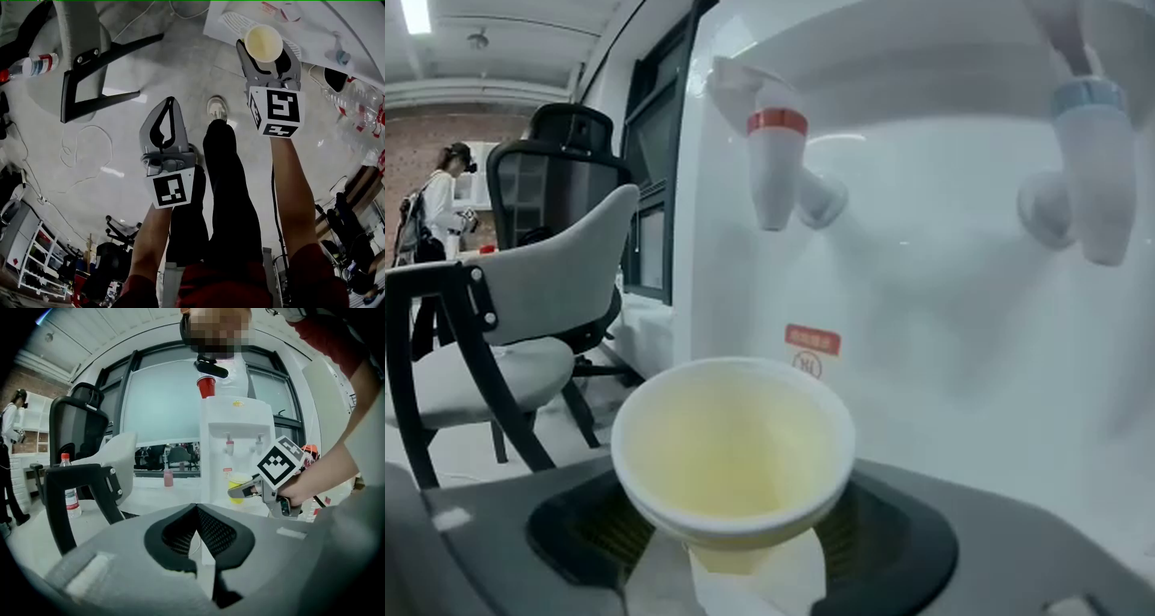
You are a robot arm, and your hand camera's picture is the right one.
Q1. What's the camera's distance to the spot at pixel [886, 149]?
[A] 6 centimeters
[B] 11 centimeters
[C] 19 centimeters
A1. [B] 11 centimeters

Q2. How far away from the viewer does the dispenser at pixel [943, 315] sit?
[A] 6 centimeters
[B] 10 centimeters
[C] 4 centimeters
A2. [B] 10 centimeters

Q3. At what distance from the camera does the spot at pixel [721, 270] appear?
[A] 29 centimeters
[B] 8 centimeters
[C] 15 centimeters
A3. [C] 15 centimeters

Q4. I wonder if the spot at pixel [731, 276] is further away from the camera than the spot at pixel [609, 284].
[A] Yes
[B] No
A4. [B] No

